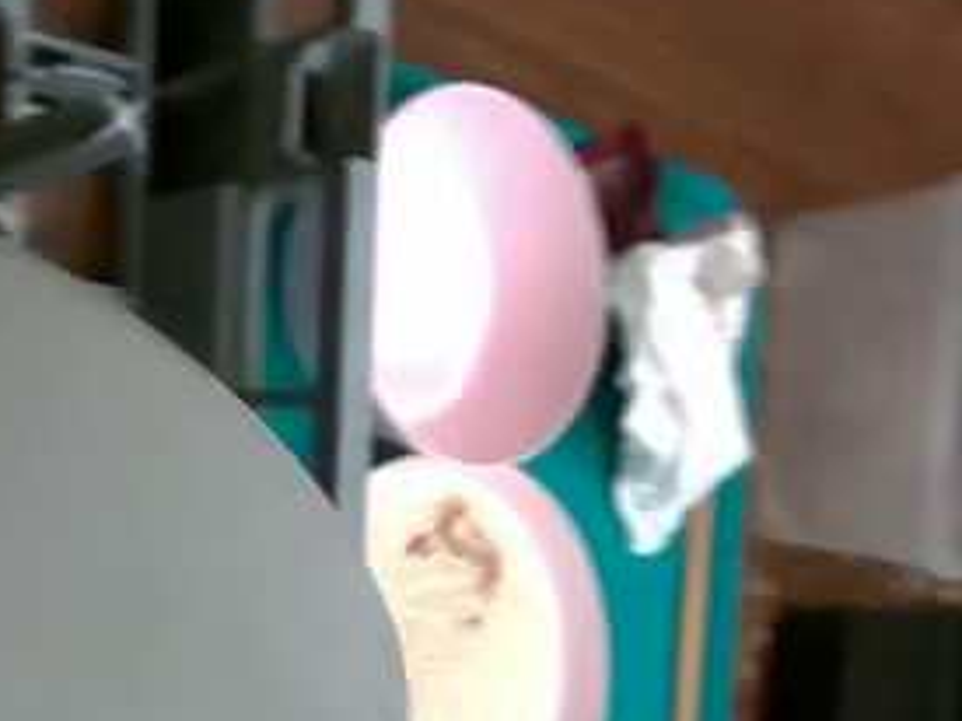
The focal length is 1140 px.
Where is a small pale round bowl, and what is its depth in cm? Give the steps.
Pixel: (487, 208)
Edge pixels: (487, 89), (487, 463)
Apparent size = 463 − 89 = 374 px
True size ≈ 11.8 cm
Distance = focal length × true size / apparent size = 1140 × 11.8 / 374 = 36.0 cm
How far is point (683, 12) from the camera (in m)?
0.506
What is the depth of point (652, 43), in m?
0.492
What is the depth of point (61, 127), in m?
0.236
